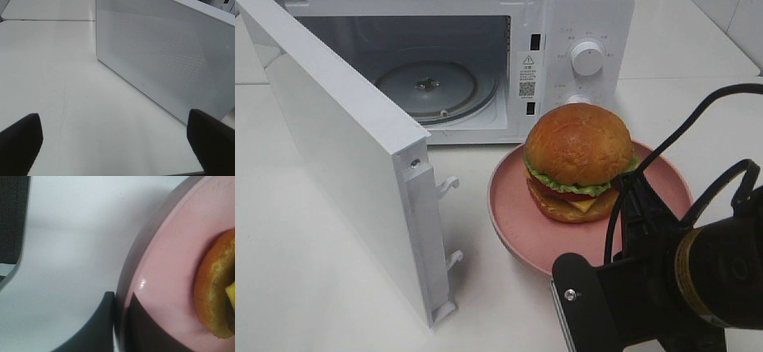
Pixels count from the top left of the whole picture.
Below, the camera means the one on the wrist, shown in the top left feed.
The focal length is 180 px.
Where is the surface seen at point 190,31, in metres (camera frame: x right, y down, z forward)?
(0.118, -0.078, 0.290)

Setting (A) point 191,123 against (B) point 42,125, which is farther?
(B) point 42,125

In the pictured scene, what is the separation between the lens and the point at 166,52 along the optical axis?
347mm

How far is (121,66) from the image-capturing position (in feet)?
1.571

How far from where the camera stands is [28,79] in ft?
1.610

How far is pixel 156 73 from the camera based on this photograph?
1.295 feet

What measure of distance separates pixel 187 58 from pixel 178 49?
0.076ft

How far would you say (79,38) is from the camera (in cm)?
62.8

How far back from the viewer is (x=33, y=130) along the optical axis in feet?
0.358

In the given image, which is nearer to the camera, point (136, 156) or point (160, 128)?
point (136, 156)

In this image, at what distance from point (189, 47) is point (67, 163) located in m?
0.309

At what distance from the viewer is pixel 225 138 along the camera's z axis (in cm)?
8.5

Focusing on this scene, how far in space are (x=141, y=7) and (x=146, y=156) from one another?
291mm

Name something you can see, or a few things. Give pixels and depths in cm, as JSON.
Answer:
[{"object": "microwave door", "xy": [165, 62], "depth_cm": 36.1}]

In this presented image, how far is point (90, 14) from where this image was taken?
0.744 m

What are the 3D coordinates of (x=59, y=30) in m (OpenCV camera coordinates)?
(-0.204, -0.181, 0.657)

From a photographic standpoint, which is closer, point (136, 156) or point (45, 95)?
point (136, 156)

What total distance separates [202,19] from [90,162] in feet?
1.045
